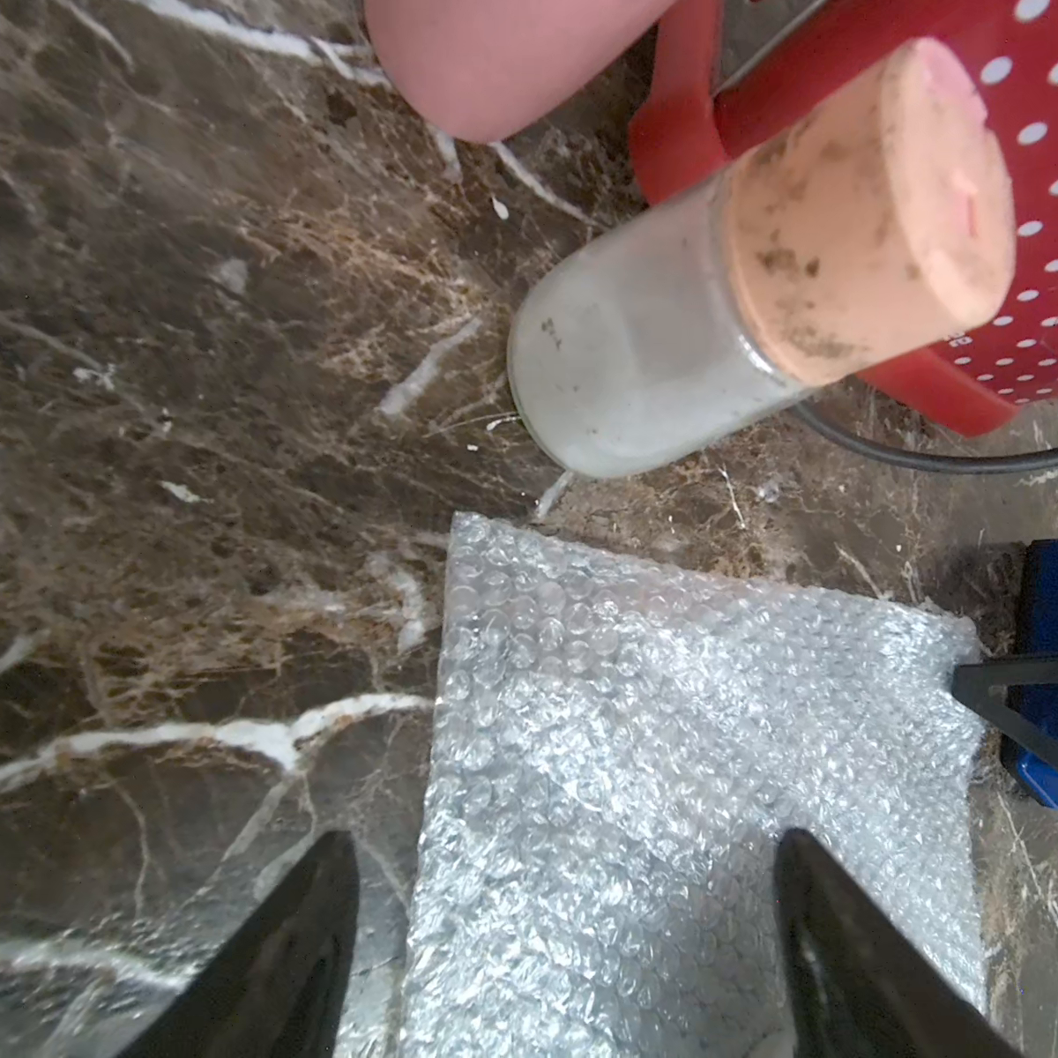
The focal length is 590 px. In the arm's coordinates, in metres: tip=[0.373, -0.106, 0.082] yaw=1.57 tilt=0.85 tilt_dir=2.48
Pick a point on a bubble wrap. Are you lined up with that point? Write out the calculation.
Bubble wrap: pixel (667, 714)
Going straight down, the gripper lands at: (407, 779)
Error right in the image: about 0.090 m
Error up in the image: about 0.008 m
Image right, in the arm's axes = (cos(yaw), sin(yaw)) = (cos(1.57), sin(1.57)) = (0.001, 1.000)
Image up, in the arm's axes = (-sin(yaw), cos(yaw)) = (-1.000, 0.001)
Move = error right * image right + error up * image up = 0.090 * (0.001, 1.000) + 0.008 * (-1.000, 0.001) = (-0.008, 0.090) m
Goal = tip + move = (0.373, -0.106) + (-0.008, 0.090) = (0.365, -0.016) m
Distance to move = sqrt((-0.008)^2 + 0.090^2) = 0.090 m
Lined up (within 0.02 m)? 0.090 >= 0.02, so no
